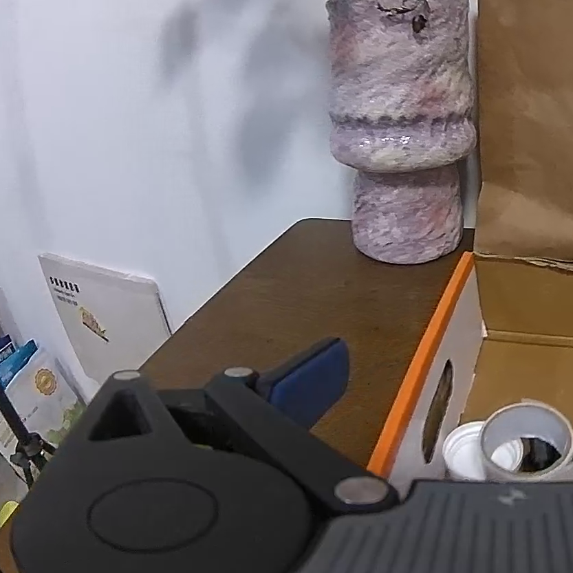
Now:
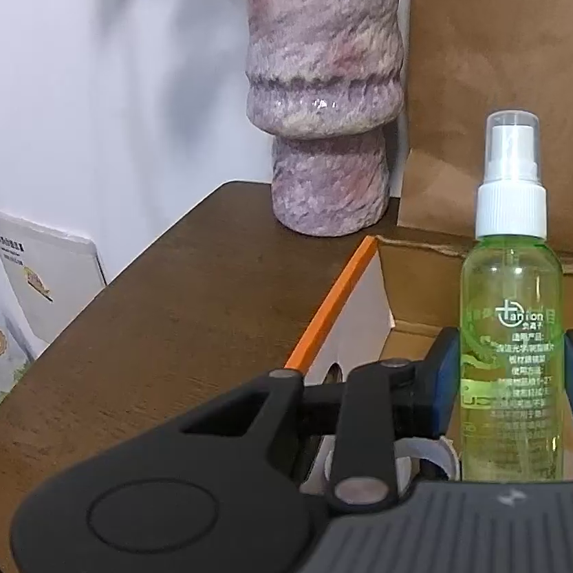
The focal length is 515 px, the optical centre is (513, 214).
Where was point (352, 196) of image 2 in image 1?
[433, 225]
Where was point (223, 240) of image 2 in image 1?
[307, 270]
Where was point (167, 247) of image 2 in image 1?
[251, 277]
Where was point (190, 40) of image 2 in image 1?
[259, 86]
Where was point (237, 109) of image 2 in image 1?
[309, 151]
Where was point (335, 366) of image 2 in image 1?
[448, 362]
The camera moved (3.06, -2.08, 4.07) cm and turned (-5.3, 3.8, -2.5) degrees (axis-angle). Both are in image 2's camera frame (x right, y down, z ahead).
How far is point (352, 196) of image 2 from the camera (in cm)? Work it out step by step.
Match in image 1: (433, 225)
Lens distortion: too large to triangulate
Estimated depth ≈ 40.9 cm
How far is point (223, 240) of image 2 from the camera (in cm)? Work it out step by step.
Match in image 1: (307, 270)
Lens distortion: too large to triangulate
Estimated depth ≈ 39.5 cm
